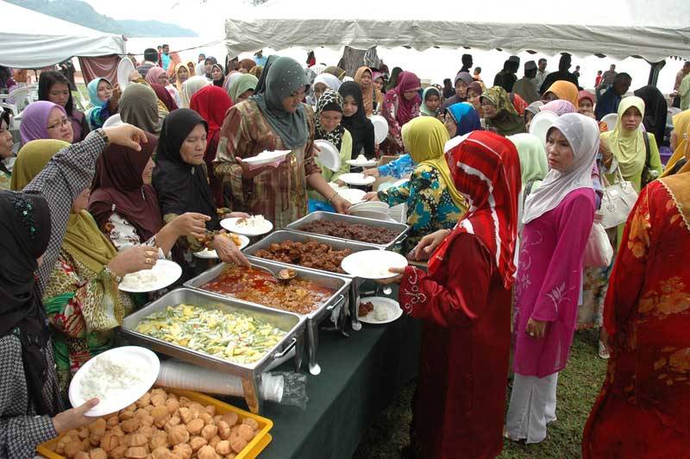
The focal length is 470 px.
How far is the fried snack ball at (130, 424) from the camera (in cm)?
125.8
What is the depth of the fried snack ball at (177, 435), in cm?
123.3
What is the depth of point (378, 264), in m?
1.962
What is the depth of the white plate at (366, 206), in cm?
277.5
